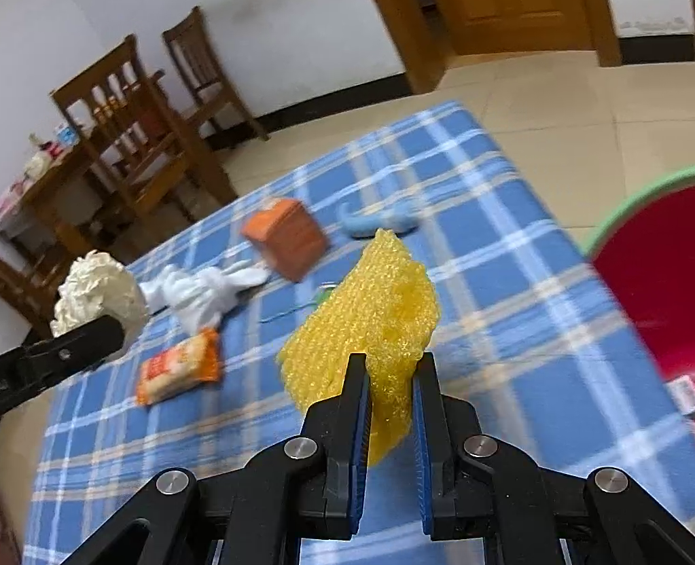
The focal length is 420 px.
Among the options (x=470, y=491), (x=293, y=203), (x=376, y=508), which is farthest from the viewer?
(x=293, y=203)

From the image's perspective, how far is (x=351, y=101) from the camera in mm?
2053

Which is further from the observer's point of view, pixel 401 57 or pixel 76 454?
pixel 401 57

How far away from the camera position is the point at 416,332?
129 millimetres

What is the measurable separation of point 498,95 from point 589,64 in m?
0.446

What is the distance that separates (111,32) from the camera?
2.189 m

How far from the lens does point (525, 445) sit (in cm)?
16.7

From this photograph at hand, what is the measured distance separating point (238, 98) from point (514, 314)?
2.356 m

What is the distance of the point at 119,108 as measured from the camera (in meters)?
1.263

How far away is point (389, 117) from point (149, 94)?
1071mm

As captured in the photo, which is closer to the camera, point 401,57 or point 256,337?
point 256,337

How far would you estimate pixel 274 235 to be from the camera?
30.5 centimetres

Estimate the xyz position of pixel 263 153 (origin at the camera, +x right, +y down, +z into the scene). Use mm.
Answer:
(-484, -722, 2268)

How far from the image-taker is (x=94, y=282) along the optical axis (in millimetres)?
182

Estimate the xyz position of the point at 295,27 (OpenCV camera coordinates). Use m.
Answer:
(-0.289, -1.256, 1.804)

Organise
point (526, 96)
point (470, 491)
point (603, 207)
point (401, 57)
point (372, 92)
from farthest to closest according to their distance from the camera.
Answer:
point (372, 92), point (401, 57), point (526, 96), point (603, 207), point (470, 491)

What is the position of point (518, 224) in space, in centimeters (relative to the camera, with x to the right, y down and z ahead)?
(11.2, -3.8, 25.7)

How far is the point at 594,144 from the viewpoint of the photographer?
107.2 centimetres

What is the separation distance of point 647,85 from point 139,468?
174.3 cm

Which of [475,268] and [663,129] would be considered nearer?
[475,268]

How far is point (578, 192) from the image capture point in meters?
0.984

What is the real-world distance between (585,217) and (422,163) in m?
0.770

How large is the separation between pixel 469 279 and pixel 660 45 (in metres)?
1.726
